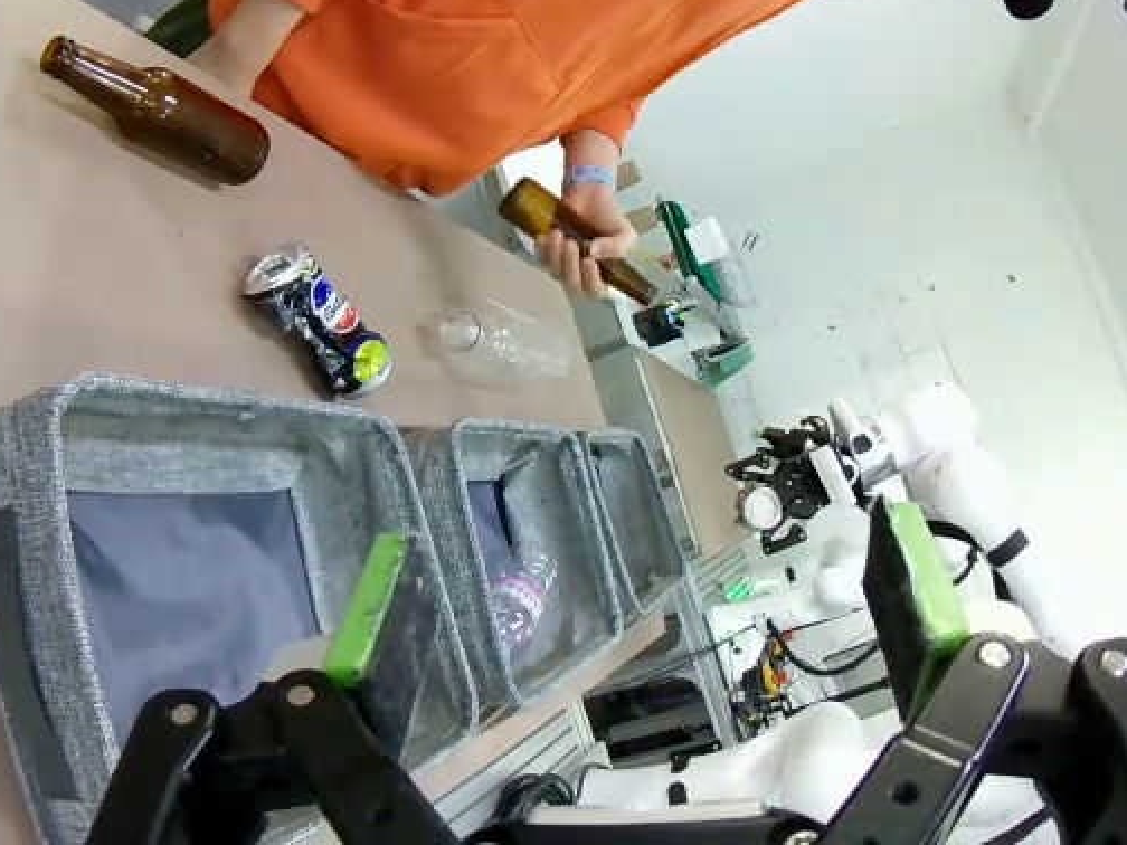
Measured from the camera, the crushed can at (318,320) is 59.8 centimeters away.
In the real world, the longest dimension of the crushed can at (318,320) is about 13.1 centimeters.
